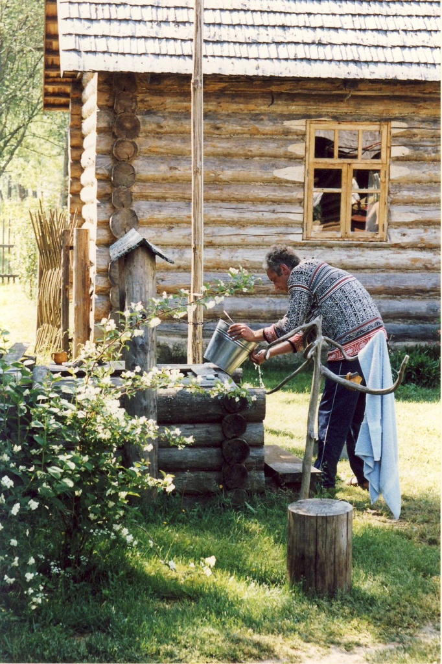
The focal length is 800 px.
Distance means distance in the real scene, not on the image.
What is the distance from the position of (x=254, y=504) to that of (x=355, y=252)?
572 cm

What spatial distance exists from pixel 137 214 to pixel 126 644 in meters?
6.85

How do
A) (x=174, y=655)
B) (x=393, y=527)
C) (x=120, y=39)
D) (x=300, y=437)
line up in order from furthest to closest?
1. (x=120, y=39)
2. (x=300, y=437)
3. (x=393, y=527)
4. (x=174, y=655)

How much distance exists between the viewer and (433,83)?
10.1 meters

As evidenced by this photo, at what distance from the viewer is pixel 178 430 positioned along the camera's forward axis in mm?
4285

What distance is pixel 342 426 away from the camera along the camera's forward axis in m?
5.70

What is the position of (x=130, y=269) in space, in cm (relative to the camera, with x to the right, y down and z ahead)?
(-59, -41, 522)

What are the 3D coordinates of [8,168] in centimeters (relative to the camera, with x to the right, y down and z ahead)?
(-881, -676, 3322)

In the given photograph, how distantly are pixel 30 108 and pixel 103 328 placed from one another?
24219mm

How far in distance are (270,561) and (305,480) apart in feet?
1.69

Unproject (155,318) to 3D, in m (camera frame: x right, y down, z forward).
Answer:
(-0.36, -0.08, 4.36)

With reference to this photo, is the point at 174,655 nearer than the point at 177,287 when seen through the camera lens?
Yes

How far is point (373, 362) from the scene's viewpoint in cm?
552

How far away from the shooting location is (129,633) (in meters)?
3.63

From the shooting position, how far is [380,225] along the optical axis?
10.5 meters

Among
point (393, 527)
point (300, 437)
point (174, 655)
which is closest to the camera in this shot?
point (174, 655)

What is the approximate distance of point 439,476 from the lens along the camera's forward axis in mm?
6277

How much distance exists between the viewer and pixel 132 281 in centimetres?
522

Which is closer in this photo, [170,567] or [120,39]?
[170,567]

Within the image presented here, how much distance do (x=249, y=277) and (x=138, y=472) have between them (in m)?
1.34

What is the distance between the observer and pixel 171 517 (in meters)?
5.06

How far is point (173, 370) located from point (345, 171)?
21.8 feet

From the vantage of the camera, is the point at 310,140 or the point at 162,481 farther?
the point at 310,140
